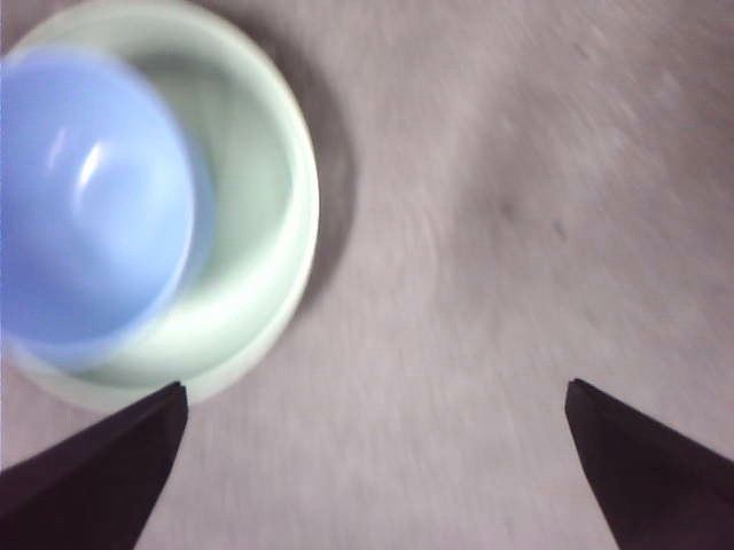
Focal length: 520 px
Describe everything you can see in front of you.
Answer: I see a blue cup or bowl sitting inside a pale green bowl at the left of the view, on a blurry greyish-brown surface. The dark tips of my gripper show at the two lower corners, and the space between them is empty.
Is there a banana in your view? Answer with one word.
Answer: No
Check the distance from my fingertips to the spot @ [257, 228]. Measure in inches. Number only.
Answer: 6.2
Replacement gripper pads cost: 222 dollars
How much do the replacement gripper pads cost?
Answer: 222 dollars
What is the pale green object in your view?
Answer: It looks like a round, pale green bowl.
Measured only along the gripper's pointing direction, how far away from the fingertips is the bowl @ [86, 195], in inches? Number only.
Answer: 6.5
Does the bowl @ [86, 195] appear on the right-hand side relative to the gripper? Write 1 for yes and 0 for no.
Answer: 0
